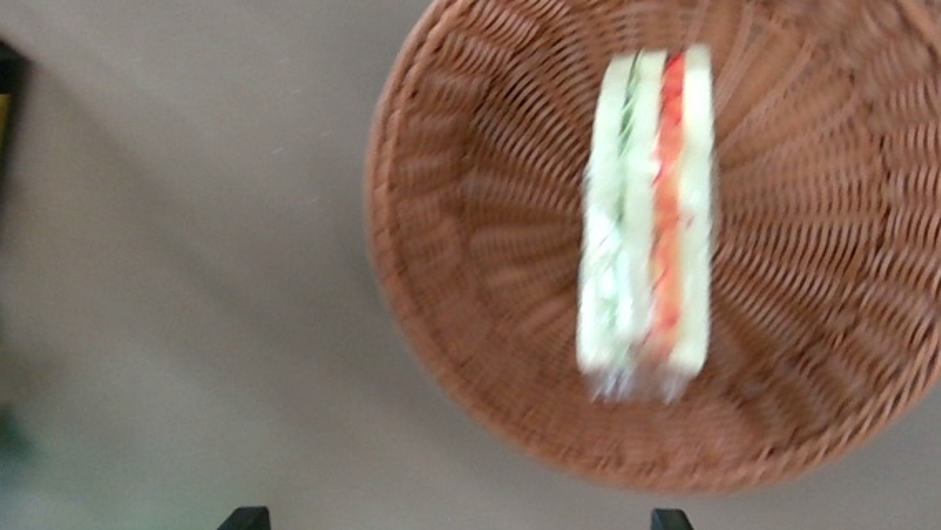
Question: how wide the sandwich is?
A) 105 millimeters B) 26 millimeters C) 52 millimeters D) 211 millimeters
Answer: C) 52 millimeters

